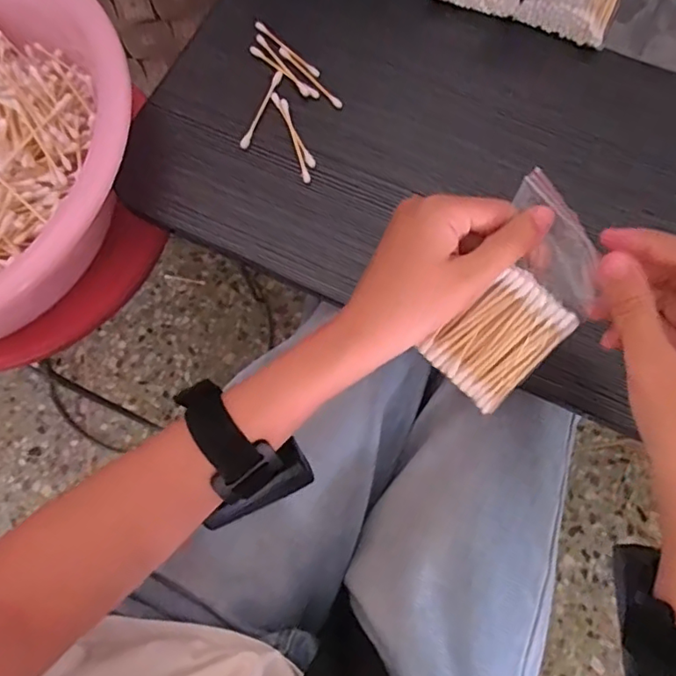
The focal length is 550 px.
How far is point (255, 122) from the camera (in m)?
0.409
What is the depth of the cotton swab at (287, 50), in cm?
42.5
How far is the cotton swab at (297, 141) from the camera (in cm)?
40.3
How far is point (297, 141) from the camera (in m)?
0.404
